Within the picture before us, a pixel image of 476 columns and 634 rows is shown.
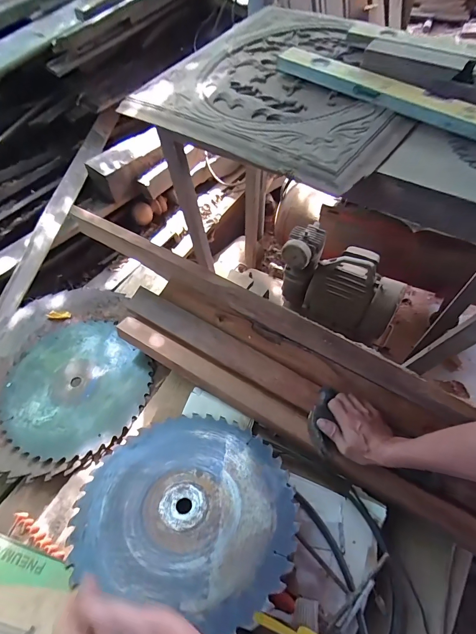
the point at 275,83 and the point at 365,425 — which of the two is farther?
the point at 275,83

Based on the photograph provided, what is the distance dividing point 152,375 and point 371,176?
0.552 metres

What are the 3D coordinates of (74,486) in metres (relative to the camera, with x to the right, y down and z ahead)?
(-0.324, 0.337, 0.589)

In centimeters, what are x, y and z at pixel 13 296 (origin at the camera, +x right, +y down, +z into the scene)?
(-73.8, -5.7, 103.8)

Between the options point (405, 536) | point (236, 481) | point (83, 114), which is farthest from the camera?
point (83, 114)

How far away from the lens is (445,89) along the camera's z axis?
59.1 centimetres

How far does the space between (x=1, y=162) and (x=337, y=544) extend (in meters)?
2.078

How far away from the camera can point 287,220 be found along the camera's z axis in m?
1.603

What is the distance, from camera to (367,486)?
552 mm

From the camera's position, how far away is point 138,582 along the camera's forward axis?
384 mm

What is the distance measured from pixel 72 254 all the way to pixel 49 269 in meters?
0.110

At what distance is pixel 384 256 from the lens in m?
1.396

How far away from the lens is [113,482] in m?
0.497

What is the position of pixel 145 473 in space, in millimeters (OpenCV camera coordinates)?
(-156, 265, 509)

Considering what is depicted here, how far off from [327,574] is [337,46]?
1.004m

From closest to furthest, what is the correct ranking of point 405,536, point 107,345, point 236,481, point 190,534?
1. point 190,534
2. point 236,481
3. point 405,536
4. point 107,345

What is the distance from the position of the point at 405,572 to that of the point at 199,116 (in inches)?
34.42

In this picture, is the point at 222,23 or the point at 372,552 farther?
the point at 222,23

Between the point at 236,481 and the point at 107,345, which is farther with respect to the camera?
the point at 107,345

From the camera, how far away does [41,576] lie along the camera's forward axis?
389 millimetres

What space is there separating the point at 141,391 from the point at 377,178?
0.582m

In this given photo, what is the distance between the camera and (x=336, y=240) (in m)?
1.501

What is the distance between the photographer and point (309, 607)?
0.444 meters
